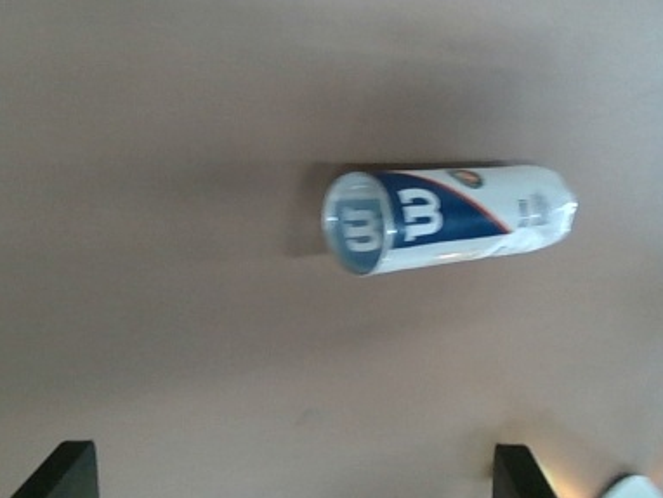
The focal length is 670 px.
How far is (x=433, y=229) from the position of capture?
0.482m

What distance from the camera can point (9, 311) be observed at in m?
0.412

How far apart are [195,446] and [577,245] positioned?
447 millimetres

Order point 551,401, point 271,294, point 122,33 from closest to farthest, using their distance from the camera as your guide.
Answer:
point 122,33 → point 271,294 → point 551,401

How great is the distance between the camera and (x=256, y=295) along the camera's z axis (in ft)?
1.679

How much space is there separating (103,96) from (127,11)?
50 millimetres

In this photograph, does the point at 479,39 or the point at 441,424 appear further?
the point at 441,424

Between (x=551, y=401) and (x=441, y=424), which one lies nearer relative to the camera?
(x=441, y=424)

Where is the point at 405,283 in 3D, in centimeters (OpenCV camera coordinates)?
(6.5, 3.1, 59.9)

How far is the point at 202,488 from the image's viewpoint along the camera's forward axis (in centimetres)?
56.8

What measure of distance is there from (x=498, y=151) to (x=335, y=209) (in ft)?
0.581

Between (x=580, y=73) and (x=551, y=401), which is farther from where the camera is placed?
(x=551, y=401)

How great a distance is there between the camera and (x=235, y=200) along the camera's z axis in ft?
1.529

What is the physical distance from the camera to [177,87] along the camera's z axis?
1.341 feet

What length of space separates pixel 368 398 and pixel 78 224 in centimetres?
33.4

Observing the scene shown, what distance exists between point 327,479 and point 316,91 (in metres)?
0.386

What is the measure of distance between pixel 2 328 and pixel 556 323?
0.580m

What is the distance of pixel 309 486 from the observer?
647 mm

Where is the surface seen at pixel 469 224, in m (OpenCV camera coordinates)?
(0.103, -0.018, 0.502)

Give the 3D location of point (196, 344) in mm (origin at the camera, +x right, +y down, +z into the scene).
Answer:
(-99, 70, 501)

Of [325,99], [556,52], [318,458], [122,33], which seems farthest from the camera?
[318,458]

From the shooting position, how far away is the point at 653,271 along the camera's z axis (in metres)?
0.845

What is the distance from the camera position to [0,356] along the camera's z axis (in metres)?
0.422
